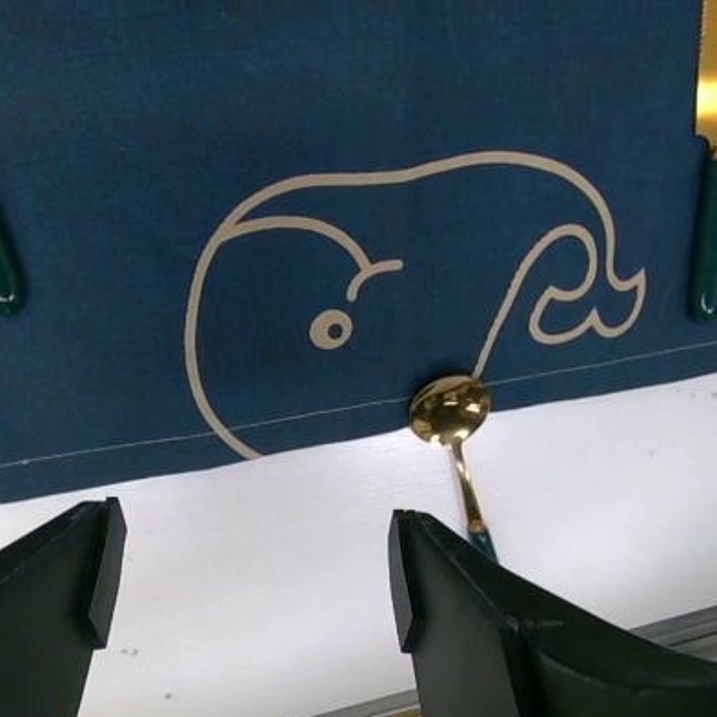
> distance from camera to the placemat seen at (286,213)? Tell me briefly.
Depth: 293 mm.
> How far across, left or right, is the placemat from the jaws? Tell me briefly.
That's 7 mm to the right.
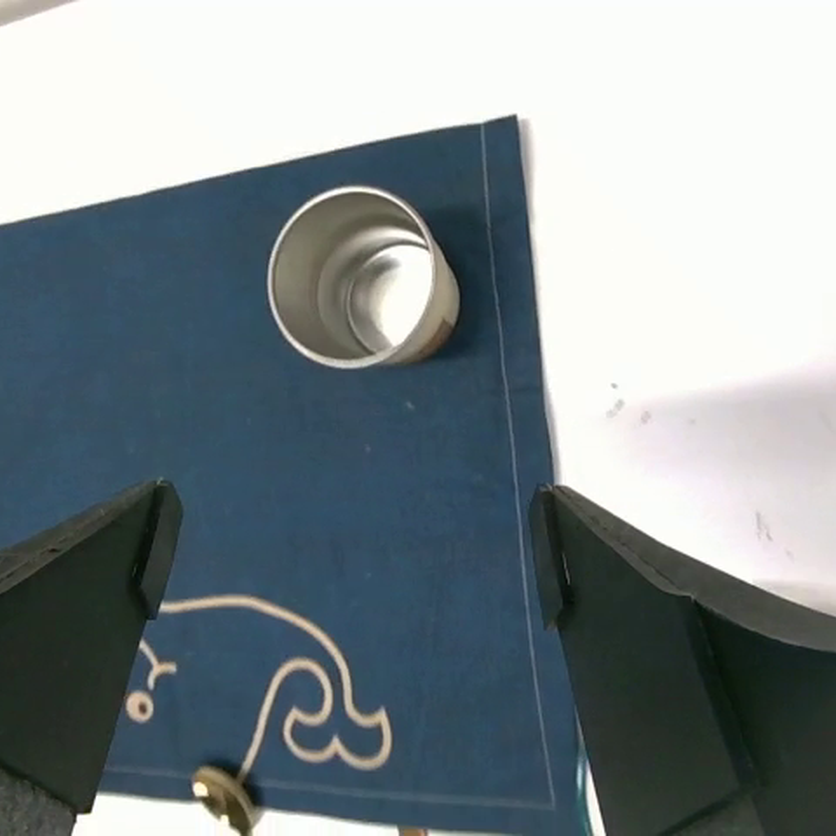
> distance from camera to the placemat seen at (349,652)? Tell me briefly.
Depth: 379 mm.
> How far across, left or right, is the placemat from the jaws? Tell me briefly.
That's 11 mm to the left.
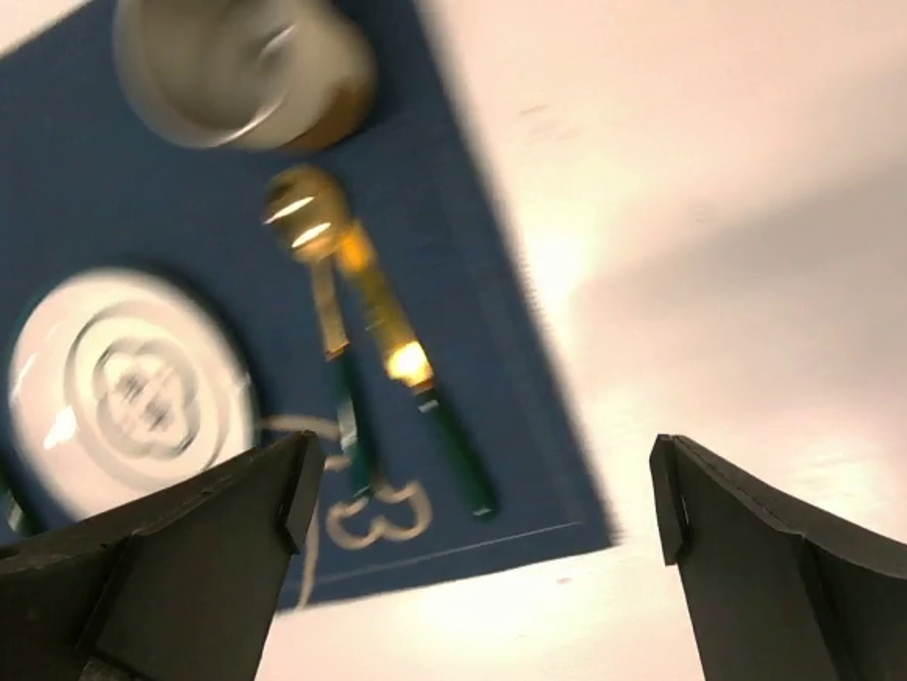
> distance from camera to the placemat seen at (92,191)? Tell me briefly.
Depth: 362 mm.
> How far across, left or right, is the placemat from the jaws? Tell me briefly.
That's 243 mm to the left.
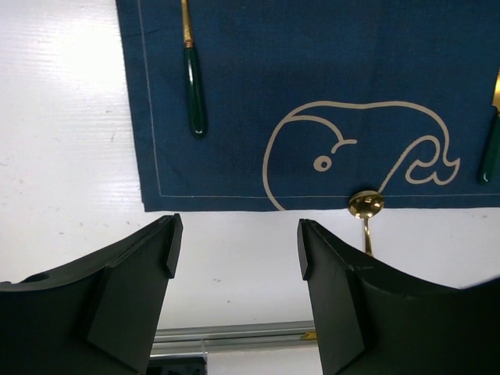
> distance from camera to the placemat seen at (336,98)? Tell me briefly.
Depth: 306 mm.
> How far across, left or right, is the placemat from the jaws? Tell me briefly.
That's 91 mm to the right.
